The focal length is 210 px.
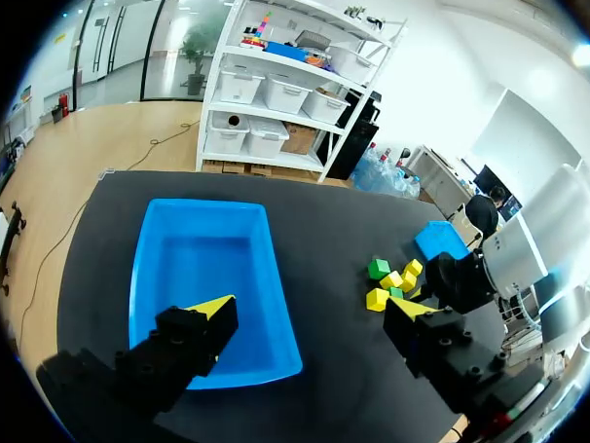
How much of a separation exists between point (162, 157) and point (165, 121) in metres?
0.744

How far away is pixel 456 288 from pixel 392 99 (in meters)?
2.432

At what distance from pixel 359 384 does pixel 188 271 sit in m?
0.299

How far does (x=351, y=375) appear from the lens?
228 millimetres

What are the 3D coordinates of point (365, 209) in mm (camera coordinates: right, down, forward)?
(188, -32, 525)

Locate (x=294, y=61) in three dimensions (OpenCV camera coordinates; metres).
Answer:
(-0.026, -1.042, 1.041)

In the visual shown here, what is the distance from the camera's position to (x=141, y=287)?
0.173 m

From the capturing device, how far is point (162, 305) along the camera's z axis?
8.32 inches

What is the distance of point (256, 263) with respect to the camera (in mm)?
291

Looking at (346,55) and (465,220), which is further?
(465,220)

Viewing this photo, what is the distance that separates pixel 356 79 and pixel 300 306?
1.568 meters

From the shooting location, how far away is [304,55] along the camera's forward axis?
1.034 m

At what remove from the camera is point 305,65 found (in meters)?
1.073

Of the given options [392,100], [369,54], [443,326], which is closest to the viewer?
[443,326]

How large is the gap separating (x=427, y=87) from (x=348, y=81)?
1.532m

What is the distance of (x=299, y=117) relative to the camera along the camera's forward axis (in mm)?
1357

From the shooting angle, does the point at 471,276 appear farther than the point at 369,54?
No

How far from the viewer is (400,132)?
2.265 metres

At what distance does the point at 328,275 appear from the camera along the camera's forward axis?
342 millimetres

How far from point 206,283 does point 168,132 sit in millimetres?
2003

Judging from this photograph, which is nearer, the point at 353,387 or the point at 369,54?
the point at 353,387

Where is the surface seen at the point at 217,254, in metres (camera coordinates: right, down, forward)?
(-0.118, 0.050, 0.294)

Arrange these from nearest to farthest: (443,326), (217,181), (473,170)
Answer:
(443,326) → (217,181) → (473,170)
